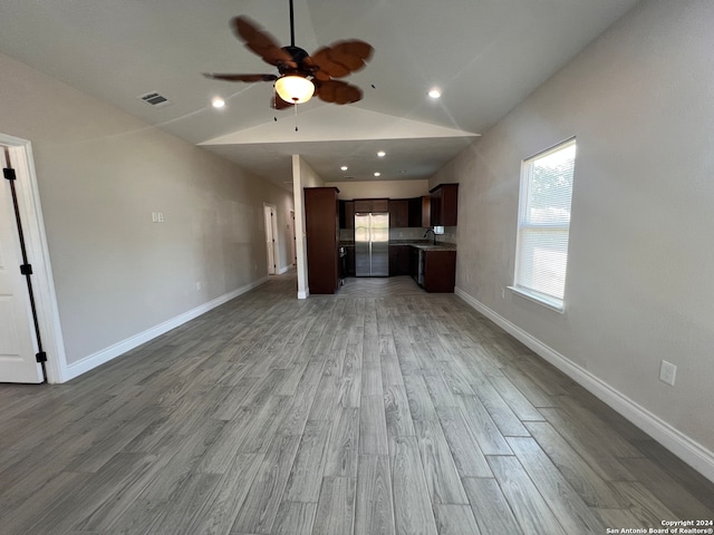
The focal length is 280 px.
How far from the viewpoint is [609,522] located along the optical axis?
125cm

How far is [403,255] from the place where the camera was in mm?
7969

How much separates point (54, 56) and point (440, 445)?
4083 mm

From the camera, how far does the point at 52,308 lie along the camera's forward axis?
2520 mm

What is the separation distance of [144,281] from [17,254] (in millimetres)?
1165

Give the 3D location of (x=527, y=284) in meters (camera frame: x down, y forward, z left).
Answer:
(0.20, 3.33, -1.99)

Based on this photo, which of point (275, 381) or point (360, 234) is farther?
point (360, 234)

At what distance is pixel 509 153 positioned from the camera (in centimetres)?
355

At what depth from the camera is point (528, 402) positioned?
7.02ft

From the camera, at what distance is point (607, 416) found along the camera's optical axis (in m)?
1.96

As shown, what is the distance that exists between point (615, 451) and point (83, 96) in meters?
5.06

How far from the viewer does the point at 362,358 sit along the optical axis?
292 centimetres

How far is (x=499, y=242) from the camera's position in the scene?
3865mm

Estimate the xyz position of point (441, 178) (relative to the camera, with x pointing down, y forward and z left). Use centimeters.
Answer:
(-215, 688, -204)

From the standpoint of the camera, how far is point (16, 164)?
2322mm

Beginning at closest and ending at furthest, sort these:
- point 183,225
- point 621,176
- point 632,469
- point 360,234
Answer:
point 632,469, point 621,176, point 183,225, point 360,234

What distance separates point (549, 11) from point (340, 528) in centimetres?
336

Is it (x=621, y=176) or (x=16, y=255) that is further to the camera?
(x=16, y=255)

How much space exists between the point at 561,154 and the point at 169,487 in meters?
3.86

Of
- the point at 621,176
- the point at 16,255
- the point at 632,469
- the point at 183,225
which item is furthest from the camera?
the point at 183,225

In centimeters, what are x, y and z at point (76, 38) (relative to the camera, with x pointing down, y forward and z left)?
(-176, 219, 216)

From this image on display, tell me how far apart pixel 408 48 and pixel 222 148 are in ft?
11.1

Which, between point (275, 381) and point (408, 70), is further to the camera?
point (408, 70)
